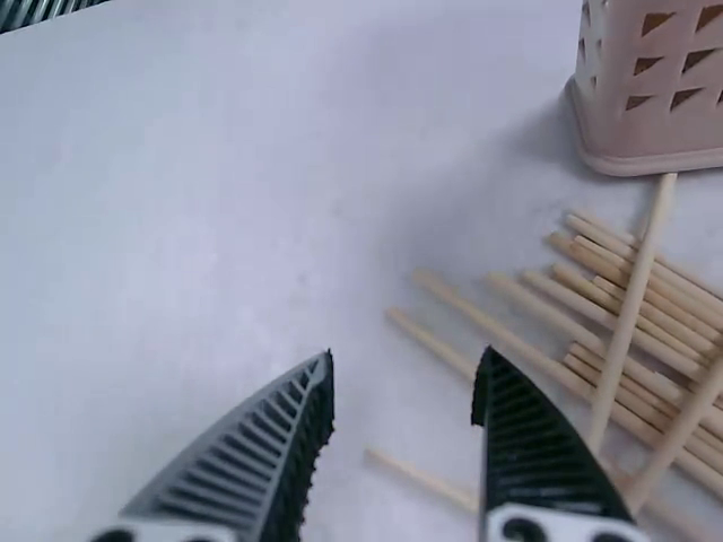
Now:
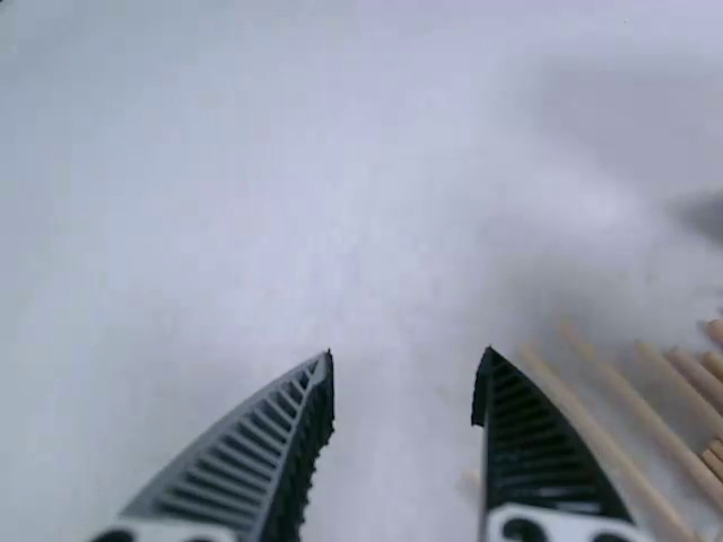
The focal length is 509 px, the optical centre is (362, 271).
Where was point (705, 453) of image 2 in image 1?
[566, 357]
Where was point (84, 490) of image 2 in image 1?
out of view
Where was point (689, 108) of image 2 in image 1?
[502, 38]
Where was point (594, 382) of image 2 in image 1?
[459, 321]
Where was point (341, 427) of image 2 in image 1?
hidden
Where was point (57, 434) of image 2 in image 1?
out of view
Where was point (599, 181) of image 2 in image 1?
[433, 130]
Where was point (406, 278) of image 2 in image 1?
[273, 273]
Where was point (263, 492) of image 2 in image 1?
on the gripper
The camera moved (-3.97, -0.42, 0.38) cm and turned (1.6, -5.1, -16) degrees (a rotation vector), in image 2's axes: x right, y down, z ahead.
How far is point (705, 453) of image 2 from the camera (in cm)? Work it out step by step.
Match in image 1: (566, 357)
Lens distortion: small
Corrected for the turn = (566, 357) rotated by (-1.6, 5.1, 16) degrees = (586, 437)
Shift in x = 586 - 705 = -119 px
Pixels from centre = 586 - 362 = 224 px
Depth = (focal length · move right - pixels from centre · move ahead) / shift = (509 · (-3.97) - 224 · 0.38) / (-119) = (-2020.73 - 85.12) / (-119) = -2105.85 / (-119) = 17.7 cm
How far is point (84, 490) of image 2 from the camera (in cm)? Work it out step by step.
Match in image 1: out of view, so can't triangulate
Estimated depth ≈ 20.5 cm
